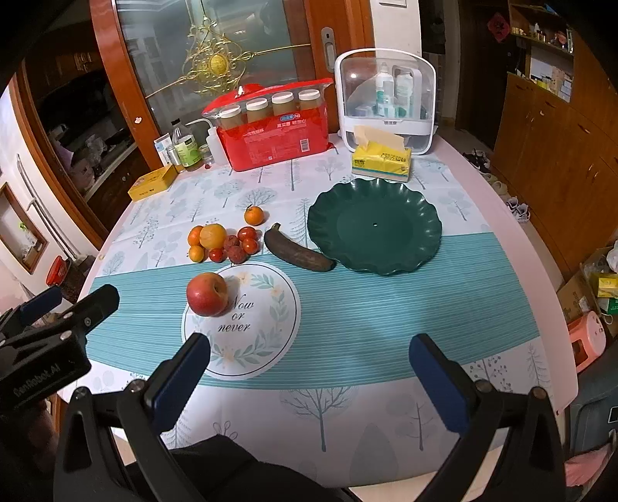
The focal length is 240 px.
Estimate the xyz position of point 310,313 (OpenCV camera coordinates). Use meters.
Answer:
(0.001, 0.068, 0.334)

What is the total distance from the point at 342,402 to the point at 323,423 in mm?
35

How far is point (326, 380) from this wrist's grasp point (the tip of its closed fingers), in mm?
181

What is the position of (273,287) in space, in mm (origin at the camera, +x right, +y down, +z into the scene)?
(-57, 34, 368)

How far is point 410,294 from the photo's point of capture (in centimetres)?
32.8

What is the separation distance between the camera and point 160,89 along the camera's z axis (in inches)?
20.41

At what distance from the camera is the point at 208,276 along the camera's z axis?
1.085 feet

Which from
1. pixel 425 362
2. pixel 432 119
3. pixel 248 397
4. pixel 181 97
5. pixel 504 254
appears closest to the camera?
pixel 425 362

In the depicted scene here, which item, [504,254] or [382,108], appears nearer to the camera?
[504,254]

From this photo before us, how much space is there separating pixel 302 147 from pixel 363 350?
0.533 metres

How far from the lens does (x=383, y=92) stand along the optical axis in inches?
19.28

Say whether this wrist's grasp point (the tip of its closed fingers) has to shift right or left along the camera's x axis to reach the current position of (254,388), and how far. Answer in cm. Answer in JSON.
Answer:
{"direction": "left", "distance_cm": 7.4}

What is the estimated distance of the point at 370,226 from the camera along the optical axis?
1.345ft

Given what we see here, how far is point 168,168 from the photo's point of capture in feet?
2.154

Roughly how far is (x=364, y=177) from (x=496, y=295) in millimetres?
381

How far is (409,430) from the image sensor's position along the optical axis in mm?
215

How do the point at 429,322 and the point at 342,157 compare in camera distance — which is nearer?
the point at 429,322

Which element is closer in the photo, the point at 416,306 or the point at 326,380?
the point at 326,380

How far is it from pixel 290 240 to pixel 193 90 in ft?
2.228

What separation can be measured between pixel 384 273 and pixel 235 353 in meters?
0.242

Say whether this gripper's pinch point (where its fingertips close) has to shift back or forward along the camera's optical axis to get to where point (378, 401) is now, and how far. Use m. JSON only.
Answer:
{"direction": "forward", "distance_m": 0.117}

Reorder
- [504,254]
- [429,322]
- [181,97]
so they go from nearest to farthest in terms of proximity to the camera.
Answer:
[429,322]
[504,254]
[181,97]

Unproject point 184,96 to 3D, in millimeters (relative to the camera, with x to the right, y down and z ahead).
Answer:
(-431, -582, 570)

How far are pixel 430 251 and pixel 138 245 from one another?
660 mm

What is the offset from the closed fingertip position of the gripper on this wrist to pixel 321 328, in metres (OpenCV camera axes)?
(0.014, 0.049, 0.188)

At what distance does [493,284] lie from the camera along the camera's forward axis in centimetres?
30.7

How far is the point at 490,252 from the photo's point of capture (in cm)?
34.4
